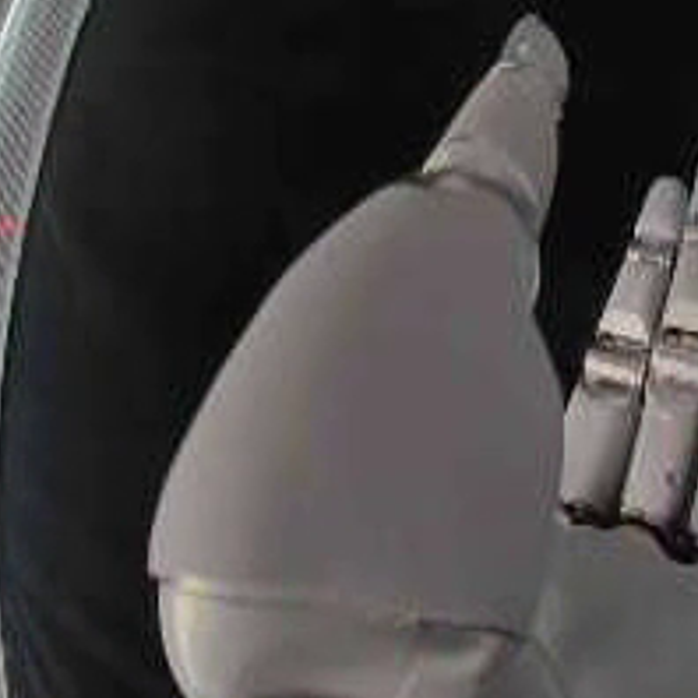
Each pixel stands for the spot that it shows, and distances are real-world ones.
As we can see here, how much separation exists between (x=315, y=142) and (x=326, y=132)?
23mm

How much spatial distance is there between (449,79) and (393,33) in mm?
140

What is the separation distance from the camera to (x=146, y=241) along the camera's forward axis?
0.963 metres

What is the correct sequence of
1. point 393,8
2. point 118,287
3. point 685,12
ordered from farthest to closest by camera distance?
point 118,287 > point 393,8 > point 685,12

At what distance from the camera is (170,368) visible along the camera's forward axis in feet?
2.909

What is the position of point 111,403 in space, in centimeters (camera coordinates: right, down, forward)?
(-48.7, 9.9, 95.9)

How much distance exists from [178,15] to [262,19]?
0.985 ft

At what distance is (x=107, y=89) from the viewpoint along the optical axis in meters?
1.138

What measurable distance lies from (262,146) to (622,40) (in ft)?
2.045

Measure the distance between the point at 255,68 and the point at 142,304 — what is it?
0.425 m

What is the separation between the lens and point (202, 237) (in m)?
0.887

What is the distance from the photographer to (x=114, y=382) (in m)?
0.960

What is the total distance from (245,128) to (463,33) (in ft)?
1.404

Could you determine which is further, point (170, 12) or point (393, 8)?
point (170, 12)

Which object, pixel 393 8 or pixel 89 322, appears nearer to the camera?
pixel 393 8

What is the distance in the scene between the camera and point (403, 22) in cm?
73.3

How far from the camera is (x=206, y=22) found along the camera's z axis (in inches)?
38.75

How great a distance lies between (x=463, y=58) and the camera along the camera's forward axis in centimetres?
67.0

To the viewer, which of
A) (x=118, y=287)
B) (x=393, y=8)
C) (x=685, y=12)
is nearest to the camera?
(x=685, y=12)

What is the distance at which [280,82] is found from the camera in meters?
0.845

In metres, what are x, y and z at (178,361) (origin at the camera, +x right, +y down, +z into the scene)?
(-0.312, 0.024, 0.880)

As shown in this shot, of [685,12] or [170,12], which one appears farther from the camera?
[170,12]

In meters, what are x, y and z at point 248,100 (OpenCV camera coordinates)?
(-0.208, -0.365, 0.879)
